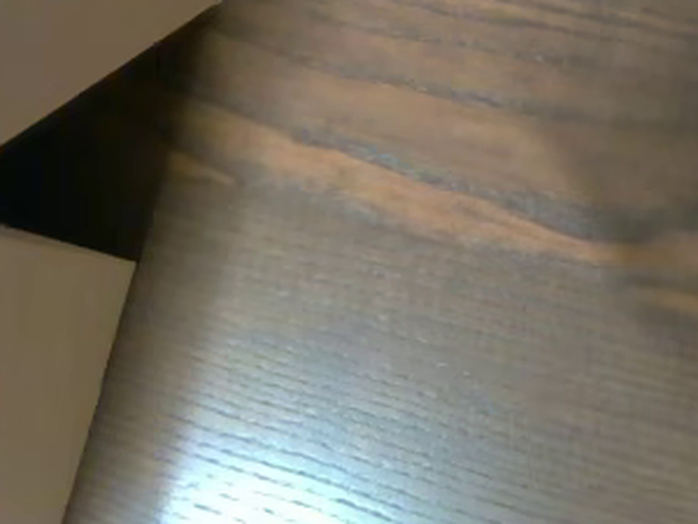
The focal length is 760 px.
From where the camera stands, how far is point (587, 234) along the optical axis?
23.5cm

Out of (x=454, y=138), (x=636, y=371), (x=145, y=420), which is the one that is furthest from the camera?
(x=145, y=420)

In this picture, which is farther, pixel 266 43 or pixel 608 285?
pixel 266 43

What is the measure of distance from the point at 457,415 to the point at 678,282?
82 millimetres

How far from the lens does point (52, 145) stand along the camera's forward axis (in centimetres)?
29.2

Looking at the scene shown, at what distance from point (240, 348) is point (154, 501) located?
0.203 ft

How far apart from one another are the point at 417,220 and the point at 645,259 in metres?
0.075

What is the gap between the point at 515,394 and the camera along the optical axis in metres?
0.236

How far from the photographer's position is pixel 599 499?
0.740 ft

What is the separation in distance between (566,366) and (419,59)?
0.113 metres

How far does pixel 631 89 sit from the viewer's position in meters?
0.236

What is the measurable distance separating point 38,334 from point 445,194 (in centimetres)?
13.2

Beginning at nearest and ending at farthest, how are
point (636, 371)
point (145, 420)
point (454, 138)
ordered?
point (636, 371)
point (454, 138)
point (145, 420)

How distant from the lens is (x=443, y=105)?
0.253 meters

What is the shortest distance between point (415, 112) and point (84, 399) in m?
0.149

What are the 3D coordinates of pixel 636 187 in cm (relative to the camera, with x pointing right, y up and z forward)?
(9.2, 2.4, 23.3)

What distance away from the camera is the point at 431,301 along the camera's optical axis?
247mm

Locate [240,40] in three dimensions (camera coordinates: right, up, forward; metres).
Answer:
(-0.036, 0.077, 0.276)

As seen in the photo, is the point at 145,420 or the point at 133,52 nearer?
the point at 133,52

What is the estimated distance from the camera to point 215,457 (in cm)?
26.3

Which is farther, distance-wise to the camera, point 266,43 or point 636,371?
point 266,43

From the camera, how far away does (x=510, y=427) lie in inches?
9.28

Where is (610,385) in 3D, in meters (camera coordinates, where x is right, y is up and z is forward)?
(0.083, -0.039, 0.228)
